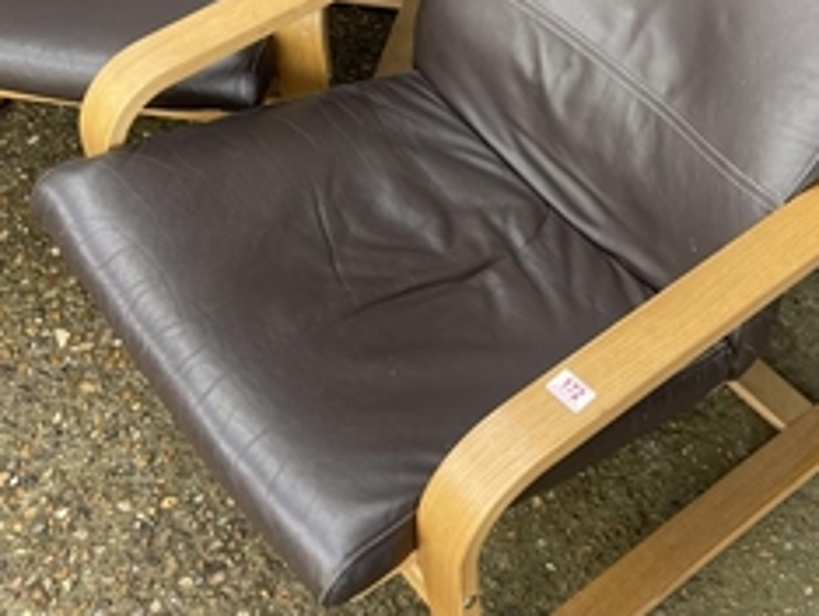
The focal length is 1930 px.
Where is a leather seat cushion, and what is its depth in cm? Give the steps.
Position in the image: (344, 306)
Opposite edges: (36, 208), (687, 404)
Size in pixels = sqrt((687 - 36)**2 + (404 - 208)**2) = 680 px
Real size ~ 65.2 cm
Distance = focal length * real size / size in pixels = 1930 * 65.2 / 680 = 185.1 cm
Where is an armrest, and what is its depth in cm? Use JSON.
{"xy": [670, 344], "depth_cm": 164.6}
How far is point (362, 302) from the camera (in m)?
1.86
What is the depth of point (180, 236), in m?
1.85
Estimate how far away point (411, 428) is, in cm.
172.5
